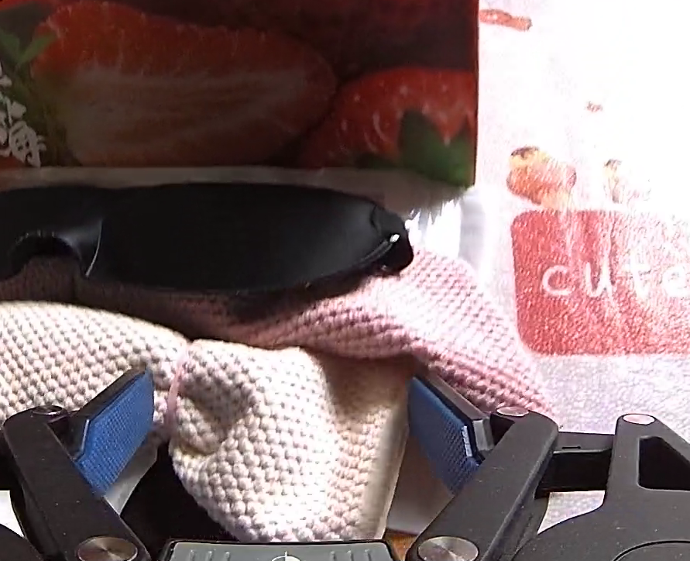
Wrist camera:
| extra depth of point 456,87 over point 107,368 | 2.8 inches |
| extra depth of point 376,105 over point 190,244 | 1.9 inches |
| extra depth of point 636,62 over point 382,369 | 6.4 inches |
